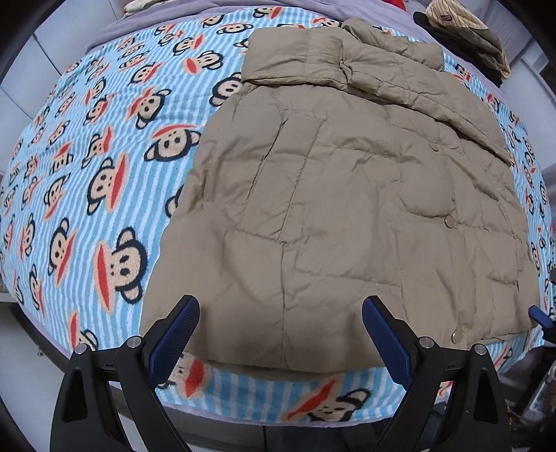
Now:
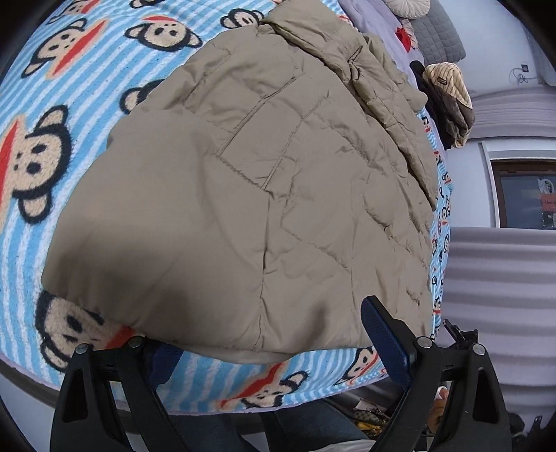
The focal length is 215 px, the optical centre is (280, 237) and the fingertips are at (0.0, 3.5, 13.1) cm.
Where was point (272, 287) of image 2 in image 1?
[292, 320]
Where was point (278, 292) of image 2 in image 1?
[299, 323]
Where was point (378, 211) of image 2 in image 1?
[424, 205]
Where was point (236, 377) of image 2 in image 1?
[292, 393]
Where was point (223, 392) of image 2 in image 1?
[283, 406]
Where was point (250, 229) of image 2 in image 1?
[268, 279]
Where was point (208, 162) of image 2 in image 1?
[229, 238]
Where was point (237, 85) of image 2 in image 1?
[234, 163]
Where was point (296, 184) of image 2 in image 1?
[306, 226]
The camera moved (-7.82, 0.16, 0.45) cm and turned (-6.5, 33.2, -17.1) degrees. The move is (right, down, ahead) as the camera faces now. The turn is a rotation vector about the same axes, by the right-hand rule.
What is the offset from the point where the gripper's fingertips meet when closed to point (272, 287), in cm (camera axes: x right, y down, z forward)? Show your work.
In image 1: (292, 320)
Lens distortion: small
Corrected for the turn = (292, 320) rotated by (6.5, -33.2, 17.1) degrees = (133, 284)
Disparity in x = 133 - 272 = -139 px
Pixels from centre = 133 - 280 = -147 px
Depth = (focal length × move right - pixels from centre × move ahead) / disparity = (215 × (-7.82) - (-147) × 0.45) / (-139) = (-1681.3 - (-66.15)) / (-139) = -1615.15 / (-139) = 11.6 cm
Right of the camera = (x - centre x) × depth / focal length = (272 - 280) × 11.6 / 215 = -0.4 cm
Down from the camera = (y - centre y) × depth / focal length = (287 - 237) × 11.6 / 215 = 2.7 cm
Offset = (right, down, depth) - fingertips = (-0.4, 2.7, 11.6) - (0.0, 3.5, 13.1) = (-0.4, -0.8, -1.5) cm
Is that point where the fingertips would close? maybe
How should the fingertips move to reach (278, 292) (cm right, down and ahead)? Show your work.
In image 1: (299, 323)
Lens distortion: small
Corrected for the turn = (299, 323) rotated by (6.5, -33.2, 17.1) degrees = (141, 289)
Disparity in x = 141 - 278 = -137 px
Pixels from centre = 141 - 280 = -139 px
Depth = (focal length × move right - pixels from centre × move ahead) / disparity = (215 × (-7.82) - (-139) × 0.45) / (-137) = (-1681.3 - (-62.55)) / (-137) = -1618.75 / (-137) = 11.8 cm
Right of the camera = (x - centre x) × depth / focal length = (278 - 280) × 11.8 / 215 = -0.1 cm
Down from the camera = (y - centre y) × depth / focal length = (292 - 237) × 11.8 / 215 = 3.0 cm
Offset = (right, down, depth) - fingertips = (-0.1, 3.0, 11.8) - (0.0, 3.5, 13.1) = (-0.1, -0.5, -1.3) cm
Is that point where the fingertips would close? yes
